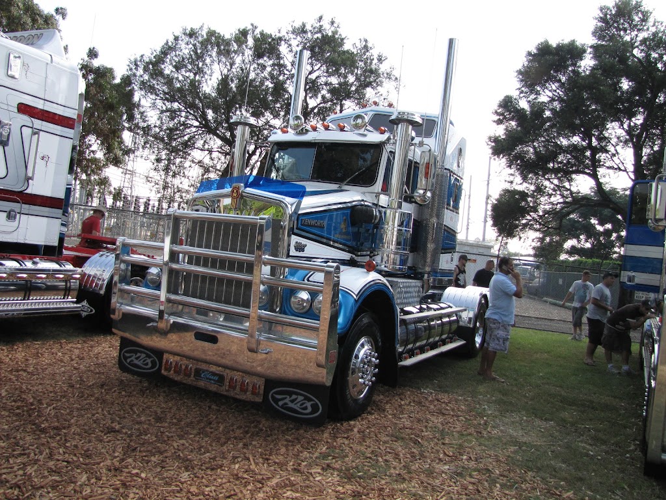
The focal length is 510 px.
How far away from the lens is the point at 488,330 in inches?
267

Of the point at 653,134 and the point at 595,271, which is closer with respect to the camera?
the point at 653,134

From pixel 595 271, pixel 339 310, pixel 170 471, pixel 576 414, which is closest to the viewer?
pixel 170 471

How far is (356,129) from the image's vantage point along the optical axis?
6.34m

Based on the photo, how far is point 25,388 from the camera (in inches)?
183

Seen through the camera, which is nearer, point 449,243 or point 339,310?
point 339,310

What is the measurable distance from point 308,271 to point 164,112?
791 inches

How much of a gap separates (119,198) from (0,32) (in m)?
13.4

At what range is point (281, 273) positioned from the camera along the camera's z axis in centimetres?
416

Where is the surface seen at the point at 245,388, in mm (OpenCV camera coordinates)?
(-704, 1118, 4117)

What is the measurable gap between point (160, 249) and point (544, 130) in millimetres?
19086

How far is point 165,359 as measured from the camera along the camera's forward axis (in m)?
4.52

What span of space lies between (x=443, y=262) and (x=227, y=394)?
15.4 ft

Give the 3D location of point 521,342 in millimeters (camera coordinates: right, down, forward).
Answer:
(3934, 1930, 10648)

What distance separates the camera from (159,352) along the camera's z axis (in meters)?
4.65

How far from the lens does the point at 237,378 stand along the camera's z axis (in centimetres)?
414

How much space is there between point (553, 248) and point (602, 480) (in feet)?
129

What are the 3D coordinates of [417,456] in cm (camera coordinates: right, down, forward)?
(66, 160, 398)

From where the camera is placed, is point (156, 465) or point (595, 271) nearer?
point (156, 465)

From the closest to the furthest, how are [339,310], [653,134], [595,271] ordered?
[339,310] < [653,134] < [595,271]

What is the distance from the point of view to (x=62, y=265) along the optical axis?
6.71m

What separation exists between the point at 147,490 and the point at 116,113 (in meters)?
16.7

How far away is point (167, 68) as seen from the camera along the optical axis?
22.3 meters
